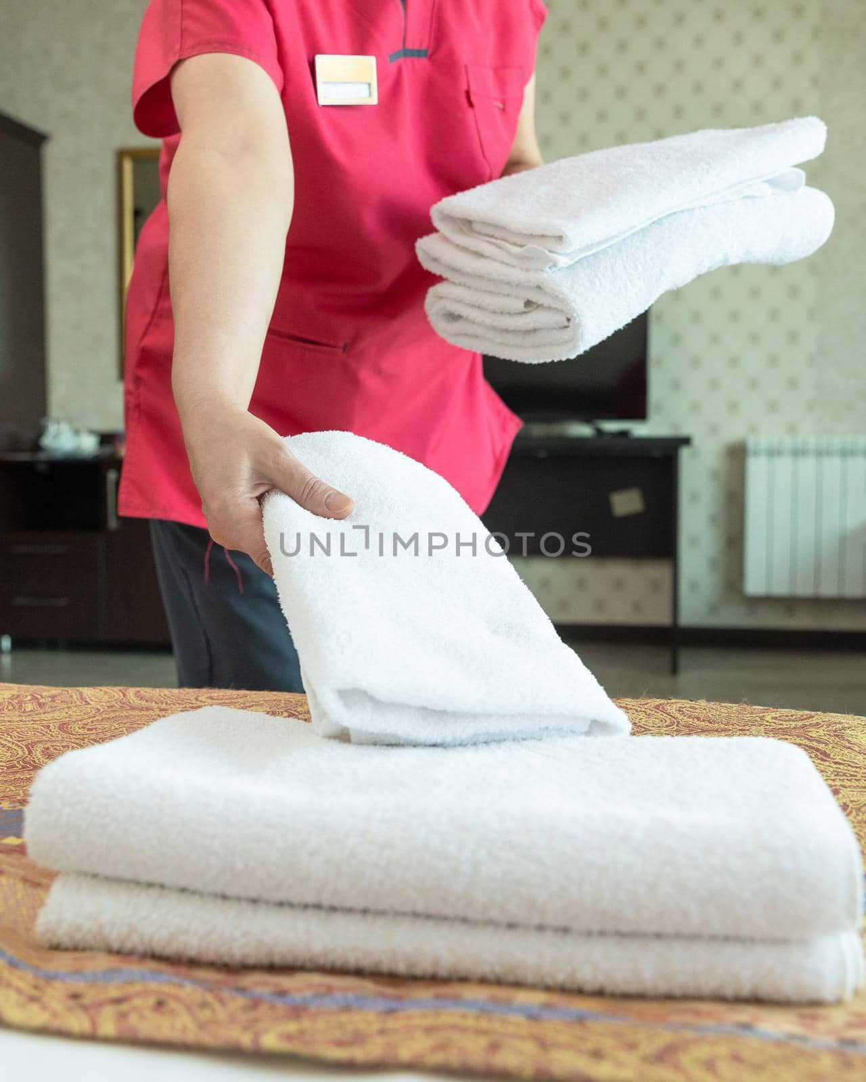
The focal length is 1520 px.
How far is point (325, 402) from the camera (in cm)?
130.2
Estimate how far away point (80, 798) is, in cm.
76.8
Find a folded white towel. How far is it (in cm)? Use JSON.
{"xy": [611, 275], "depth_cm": 113.8}
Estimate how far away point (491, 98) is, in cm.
130.0
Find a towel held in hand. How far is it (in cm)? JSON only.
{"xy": [617, 234], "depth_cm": 112.9}
